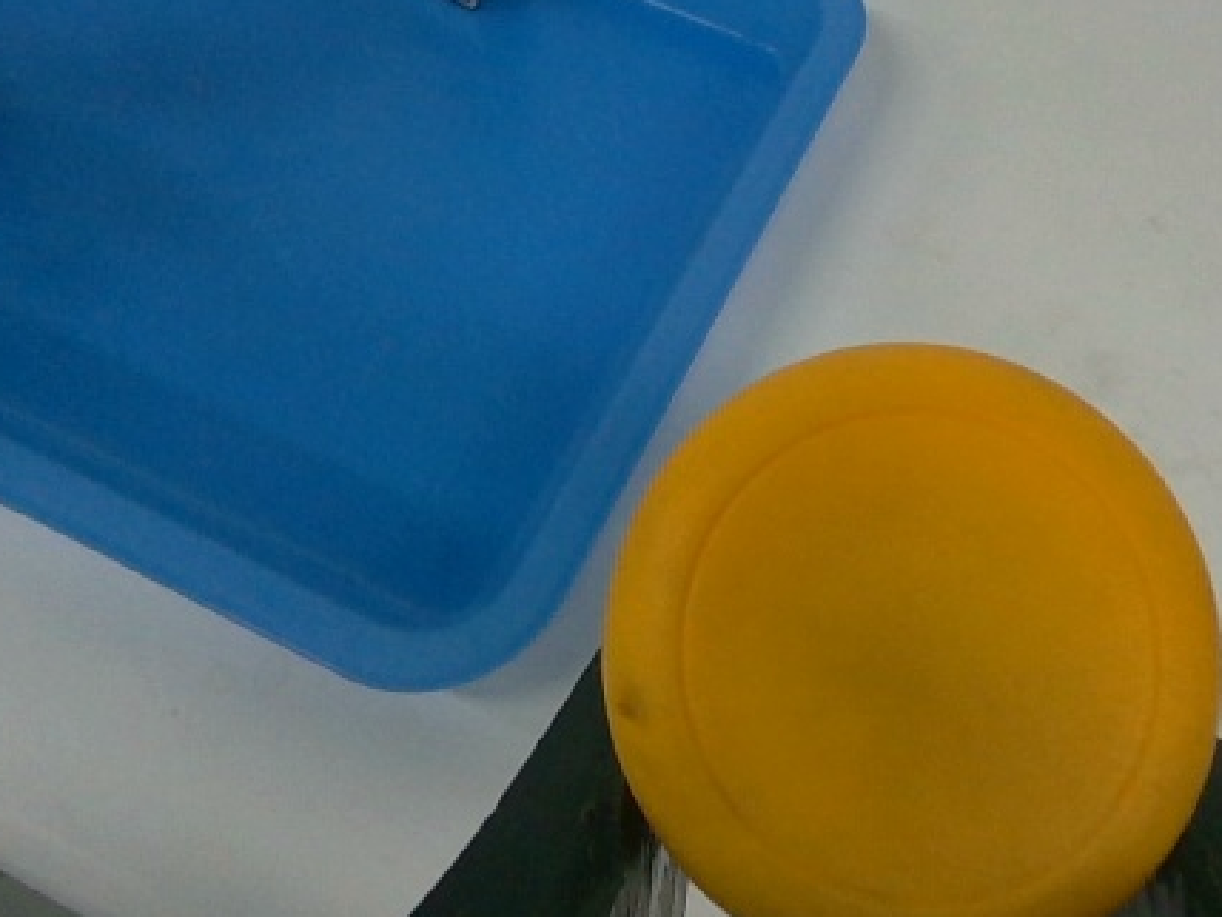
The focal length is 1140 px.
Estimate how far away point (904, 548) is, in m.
0.069
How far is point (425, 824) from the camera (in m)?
0.268
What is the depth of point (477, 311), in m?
0.332
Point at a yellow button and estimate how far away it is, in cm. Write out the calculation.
Position in the image: (912, 627)
Edges: (605, 662), (1220, 662)
Size in pixels = 1220 - 605 = 615 px
Physical size ≈ 3.7 cm
Distance = focal length * physical size / size in pixels = 1140 * 3.7 / 615 = 6.9 cm
